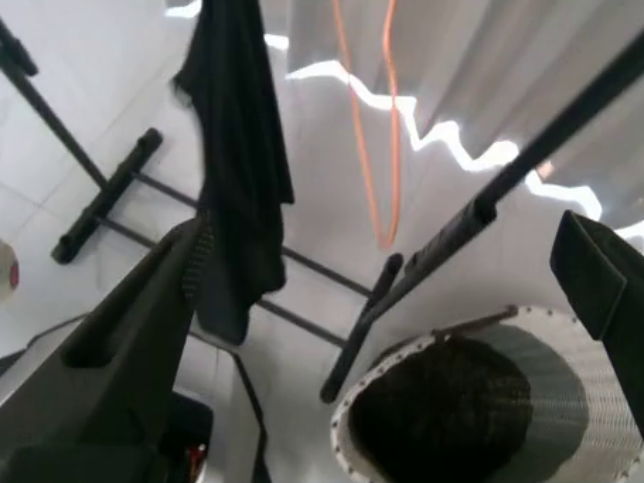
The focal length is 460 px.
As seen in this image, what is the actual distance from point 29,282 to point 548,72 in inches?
50.07

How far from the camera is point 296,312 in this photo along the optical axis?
3.708ft

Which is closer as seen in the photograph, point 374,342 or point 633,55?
point 633,55

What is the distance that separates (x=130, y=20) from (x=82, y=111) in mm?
314

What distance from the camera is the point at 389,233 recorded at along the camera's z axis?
1.22 metres

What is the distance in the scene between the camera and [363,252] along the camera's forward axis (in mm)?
1194

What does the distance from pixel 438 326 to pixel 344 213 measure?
380 millimetres

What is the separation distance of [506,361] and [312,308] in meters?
0.47

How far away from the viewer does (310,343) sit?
111.2 centimetres

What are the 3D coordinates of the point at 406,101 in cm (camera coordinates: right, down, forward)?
(24.5, -40.2, 129.7)

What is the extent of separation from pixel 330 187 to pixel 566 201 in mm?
696

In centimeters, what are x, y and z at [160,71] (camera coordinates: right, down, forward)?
(-44.7, -47.4, 129.5)

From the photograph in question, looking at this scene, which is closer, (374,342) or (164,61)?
(374,342)

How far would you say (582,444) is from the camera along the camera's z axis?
0.79 m

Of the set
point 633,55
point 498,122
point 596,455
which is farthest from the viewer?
point 498,122

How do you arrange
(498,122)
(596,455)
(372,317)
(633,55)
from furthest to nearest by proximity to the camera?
(498,122)
(372,317)
(596,455)
(633,55)

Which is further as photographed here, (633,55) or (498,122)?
(498,122)

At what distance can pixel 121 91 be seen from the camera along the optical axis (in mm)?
1264

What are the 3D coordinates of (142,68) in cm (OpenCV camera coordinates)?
(-49.6, -47.9, 129.2)

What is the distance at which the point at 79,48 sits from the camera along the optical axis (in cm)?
128.6

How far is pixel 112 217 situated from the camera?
116.3 cm

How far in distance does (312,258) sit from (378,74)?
539 millimetres

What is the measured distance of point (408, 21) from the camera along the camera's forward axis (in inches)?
41.76
